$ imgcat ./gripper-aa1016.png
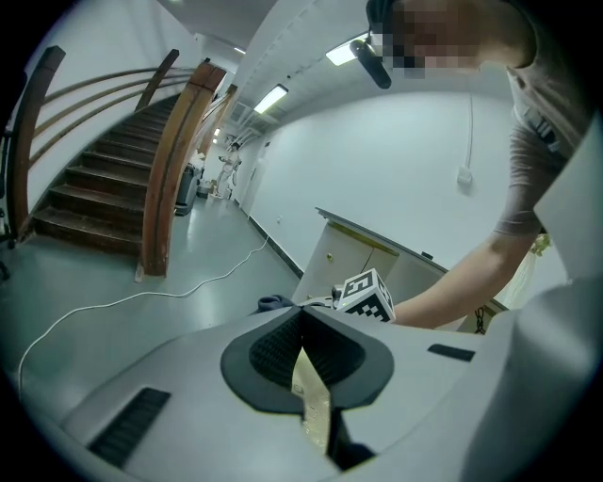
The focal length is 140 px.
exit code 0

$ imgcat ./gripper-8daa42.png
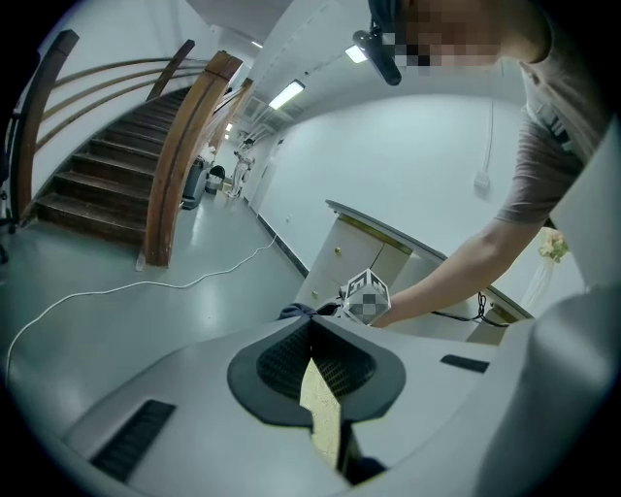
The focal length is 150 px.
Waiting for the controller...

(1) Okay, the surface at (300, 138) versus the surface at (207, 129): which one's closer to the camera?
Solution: surface at (207, 129)
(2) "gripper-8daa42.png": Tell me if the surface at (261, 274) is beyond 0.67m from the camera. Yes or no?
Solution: Yes
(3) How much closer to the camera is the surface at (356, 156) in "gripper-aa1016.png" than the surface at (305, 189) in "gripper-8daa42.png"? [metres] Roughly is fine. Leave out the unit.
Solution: 0.6
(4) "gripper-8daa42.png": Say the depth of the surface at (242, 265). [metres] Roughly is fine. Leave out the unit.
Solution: 1.2
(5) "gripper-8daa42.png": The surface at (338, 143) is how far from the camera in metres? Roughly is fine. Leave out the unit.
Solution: 1.5
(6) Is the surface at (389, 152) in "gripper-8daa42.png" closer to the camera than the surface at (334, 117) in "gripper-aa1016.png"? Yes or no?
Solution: Yes
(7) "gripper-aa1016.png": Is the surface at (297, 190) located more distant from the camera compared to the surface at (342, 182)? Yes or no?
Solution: Yes
